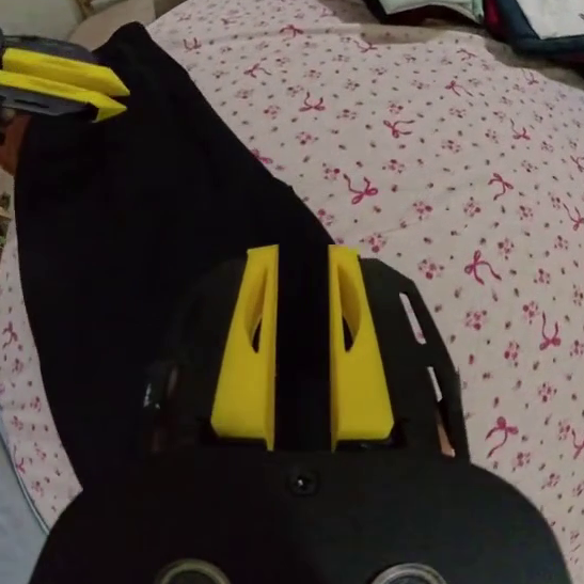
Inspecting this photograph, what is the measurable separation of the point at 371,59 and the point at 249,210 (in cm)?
24.6

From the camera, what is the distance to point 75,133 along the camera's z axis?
24.8cm

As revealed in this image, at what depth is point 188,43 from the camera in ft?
0.999

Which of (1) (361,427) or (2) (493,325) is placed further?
(2) (493,325)

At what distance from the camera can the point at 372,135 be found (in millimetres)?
249

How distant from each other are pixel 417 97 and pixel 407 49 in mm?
96

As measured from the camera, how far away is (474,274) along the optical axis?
0.215 m

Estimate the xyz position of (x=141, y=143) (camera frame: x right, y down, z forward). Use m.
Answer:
(-0.153, -0.143, 0.253)

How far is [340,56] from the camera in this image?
27.7cm

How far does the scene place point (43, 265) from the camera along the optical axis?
0.746ft

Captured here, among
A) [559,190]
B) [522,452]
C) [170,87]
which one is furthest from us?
[170,87]

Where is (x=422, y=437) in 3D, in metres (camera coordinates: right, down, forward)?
(0.029, 0.033, 0.060)

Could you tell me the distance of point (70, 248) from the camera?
23.1 centimetres

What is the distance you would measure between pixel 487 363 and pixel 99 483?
32.5cm

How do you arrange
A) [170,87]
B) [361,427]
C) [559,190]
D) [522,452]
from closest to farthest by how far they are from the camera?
[361,427], [522,452], [559,190], [170,87]

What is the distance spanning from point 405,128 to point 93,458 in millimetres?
408

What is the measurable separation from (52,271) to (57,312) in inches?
1.53

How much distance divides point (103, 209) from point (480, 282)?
335 millimetres

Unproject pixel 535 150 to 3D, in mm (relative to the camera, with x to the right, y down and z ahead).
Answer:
(265, -144, 232)

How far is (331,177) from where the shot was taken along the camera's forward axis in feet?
0.797

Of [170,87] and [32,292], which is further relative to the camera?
[170,87]

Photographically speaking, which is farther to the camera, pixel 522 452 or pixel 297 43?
pixel 297 43

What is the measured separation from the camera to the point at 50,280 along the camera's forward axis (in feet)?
0.739
